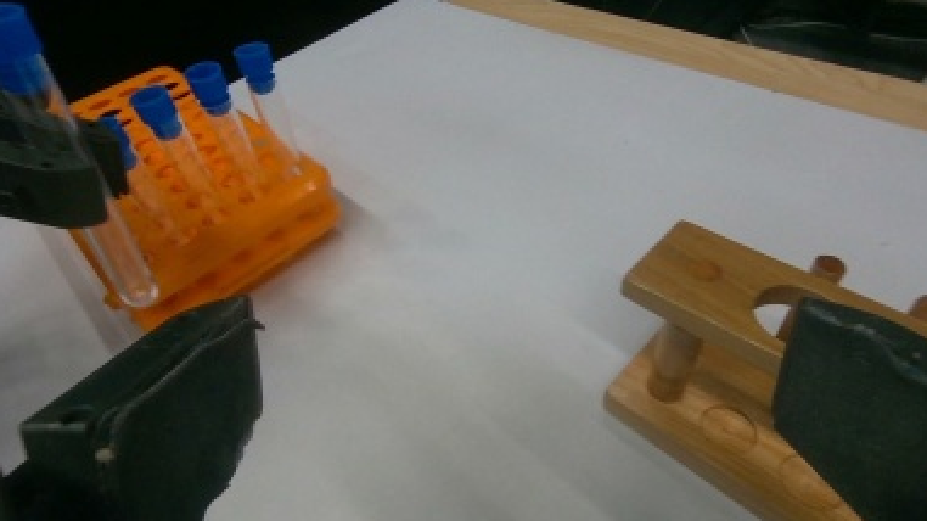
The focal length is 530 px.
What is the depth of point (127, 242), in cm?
18.7
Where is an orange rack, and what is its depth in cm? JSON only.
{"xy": [210, 266], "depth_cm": 26.8}
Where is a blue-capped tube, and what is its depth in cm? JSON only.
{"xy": [205, 79], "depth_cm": 23.1}
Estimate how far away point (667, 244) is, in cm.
17.1
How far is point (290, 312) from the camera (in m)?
0.292
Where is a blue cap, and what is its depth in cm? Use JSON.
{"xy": [152, 101], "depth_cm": 22.3}
